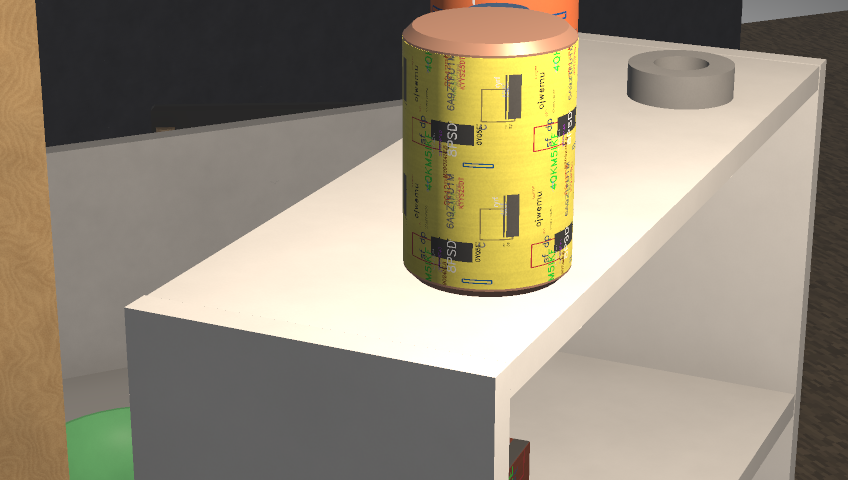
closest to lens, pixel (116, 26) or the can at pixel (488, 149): the can at pixel (488, 149)
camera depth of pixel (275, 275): 0.82m
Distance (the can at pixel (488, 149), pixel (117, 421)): 0.93m
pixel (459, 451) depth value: 0.73m
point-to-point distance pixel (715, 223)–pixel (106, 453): 0.65m
